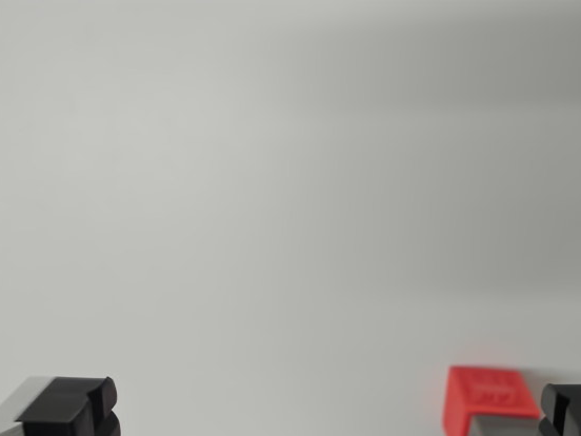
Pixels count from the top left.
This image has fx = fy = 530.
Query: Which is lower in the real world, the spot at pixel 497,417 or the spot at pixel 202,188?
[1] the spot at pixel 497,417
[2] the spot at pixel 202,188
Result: [2]
